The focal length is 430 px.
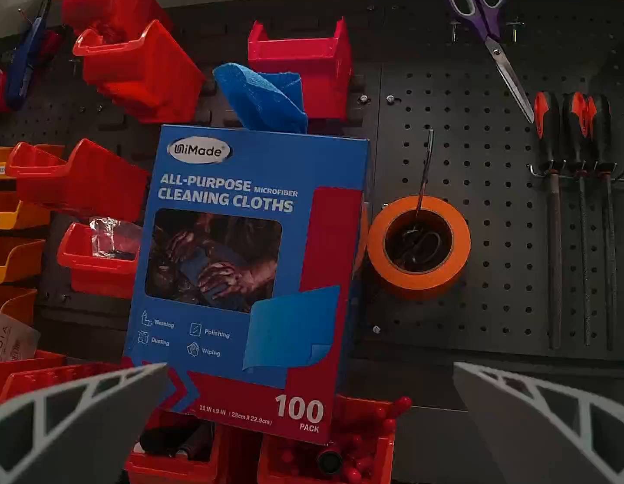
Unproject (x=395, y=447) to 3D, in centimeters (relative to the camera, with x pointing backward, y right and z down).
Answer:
(-45.5, 9.4, 23.0)

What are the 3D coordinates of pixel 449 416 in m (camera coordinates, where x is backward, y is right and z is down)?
(-0.440, 0.149, 0.188)

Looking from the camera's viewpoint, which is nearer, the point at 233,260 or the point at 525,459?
the point at 525,459

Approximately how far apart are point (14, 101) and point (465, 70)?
0.633 meters

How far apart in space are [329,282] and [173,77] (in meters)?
0.380

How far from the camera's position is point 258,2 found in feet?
2.085

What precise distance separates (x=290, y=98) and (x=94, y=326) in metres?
0.427

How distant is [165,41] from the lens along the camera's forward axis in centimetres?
50.1

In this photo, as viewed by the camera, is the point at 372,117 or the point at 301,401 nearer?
the point at 301,401

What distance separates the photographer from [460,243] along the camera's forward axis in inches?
18.03

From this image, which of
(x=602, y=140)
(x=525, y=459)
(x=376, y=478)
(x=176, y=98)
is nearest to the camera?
(x=525, y=459)

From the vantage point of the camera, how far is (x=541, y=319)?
470mm

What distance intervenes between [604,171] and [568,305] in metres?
0.163

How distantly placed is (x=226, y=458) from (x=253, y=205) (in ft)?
0.706

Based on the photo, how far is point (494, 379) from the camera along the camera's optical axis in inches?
3.46

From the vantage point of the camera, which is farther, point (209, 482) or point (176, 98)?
point (176, 98)

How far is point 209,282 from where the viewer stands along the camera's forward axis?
0.332 m

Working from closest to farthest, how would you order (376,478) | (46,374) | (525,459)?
1. (525,459)
2. (376,478)
3. (46,374)

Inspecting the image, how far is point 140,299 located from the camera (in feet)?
1.122

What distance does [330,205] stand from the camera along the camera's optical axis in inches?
12.85

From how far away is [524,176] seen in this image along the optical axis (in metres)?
0.507

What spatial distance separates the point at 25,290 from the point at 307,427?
508 millimetres

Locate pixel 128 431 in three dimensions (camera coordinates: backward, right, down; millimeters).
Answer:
(-90, -41, 43)
